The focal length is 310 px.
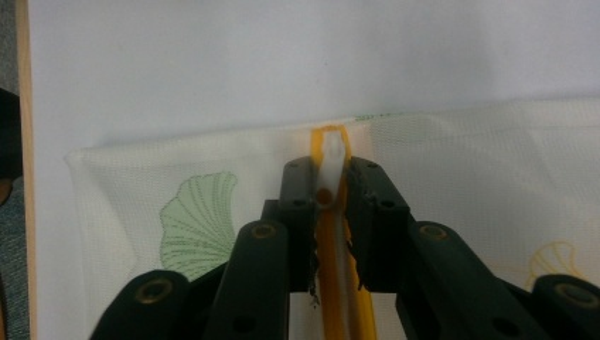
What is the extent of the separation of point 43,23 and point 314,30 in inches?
4.41

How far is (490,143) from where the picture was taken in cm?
10.7

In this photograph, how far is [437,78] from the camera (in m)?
0.119

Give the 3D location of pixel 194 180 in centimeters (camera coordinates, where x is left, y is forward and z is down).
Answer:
(3.5, 10.2, 0.4)

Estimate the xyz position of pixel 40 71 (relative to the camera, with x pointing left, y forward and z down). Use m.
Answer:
(0.106, 0.124, -0.040)

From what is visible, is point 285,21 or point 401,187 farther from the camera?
point 285,21

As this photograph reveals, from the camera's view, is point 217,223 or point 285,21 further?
point 285,21

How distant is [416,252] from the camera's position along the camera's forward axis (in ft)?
0.213

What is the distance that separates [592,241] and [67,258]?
181 mm

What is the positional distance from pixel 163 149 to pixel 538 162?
142mm

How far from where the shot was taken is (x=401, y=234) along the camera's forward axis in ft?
0.237

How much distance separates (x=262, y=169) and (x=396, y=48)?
7.1cm

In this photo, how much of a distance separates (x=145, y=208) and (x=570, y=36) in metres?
0.171

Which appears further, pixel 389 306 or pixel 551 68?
pixel 551 68

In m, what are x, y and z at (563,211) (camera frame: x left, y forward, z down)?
(-0.093, 0.108, 0.015)

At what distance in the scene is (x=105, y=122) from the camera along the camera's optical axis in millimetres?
122

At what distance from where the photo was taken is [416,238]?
0.220ft

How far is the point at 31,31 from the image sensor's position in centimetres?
12.6

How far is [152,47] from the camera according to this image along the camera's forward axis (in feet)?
0.406

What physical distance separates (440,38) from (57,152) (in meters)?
0.158

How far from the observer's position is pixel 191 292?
0.060m
